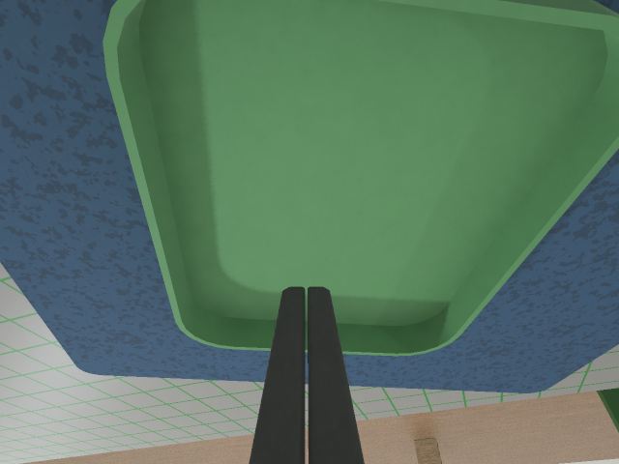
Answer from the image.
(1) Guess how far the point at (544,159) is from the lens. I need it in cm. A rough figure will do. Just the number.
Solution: 16
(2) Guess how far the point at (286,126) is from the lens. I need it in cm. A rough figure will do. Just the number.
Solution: 14
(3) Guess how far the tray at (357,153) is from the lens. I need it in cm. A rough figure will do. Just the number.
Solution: 15
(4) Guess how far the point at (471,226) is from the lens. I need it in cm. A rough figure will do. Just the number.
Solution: 19
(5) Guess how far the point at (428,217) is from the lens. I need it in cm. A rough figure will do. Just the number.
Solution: 18
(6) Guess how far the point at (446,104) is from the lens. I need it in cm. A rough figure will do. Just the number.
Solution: 14
